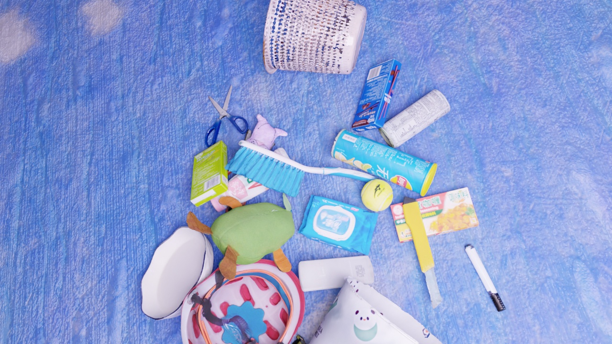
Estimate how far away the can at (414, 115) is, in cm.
93.2
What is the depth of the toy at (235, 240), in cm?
87.4
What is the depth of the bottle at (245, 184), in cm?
97.4
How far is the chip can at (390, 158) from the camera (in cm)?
91.6
